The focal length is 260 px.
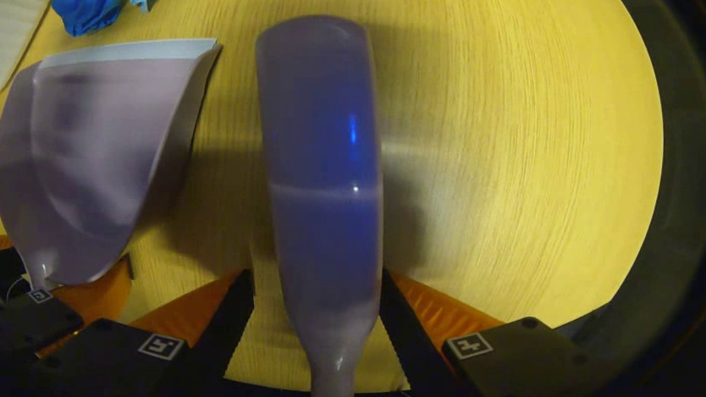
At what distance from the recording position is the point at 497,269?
0.540 ft

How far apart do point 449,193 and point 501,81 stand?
9.2cm

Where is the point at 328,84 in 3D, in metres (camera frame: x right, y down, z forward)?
(-0.007, -0.043, 0.077)

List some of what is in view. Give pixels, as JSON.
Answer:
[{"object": "dustpan", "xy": [87, 147]}]

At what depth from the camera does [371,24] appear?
0.11 meters

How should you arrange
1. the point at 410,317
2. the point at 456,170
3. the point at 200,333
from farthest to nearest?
the point at 456,170 → the point at 410,317 → the point at 200,333

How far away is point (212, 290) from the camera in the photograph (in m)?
0.11

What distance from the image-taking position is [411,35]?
11.3 cm

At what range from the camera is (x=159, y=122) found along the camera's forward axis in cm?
11.7

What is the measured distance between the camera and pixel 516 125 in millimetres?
134

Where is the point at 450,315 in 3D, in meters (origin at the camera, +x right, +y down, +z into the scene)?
(0.048, 0.061, 0.099)

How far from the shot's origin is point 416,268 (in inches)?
6.21

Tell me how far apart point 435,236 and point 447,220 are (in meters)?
0.01

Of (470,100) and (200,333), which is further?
(470,100)

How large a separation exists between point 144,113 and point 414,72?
169mm

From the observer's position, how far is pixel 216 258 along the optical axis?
0.15 m

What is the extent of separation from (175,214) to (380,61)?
16.4cm

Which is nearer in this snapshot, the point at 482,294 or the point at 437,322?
the point at 437,322
